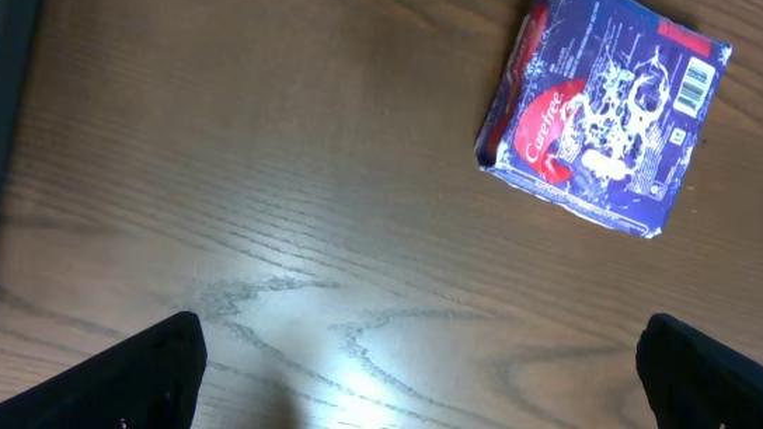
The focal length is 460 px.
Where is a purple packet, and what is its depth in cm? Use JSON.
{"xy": [589, 133], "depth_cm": 26.1}
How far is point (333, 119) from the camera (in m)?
0.30
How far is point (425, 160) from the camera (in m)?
0.31
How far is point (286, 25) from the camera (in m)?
0.29
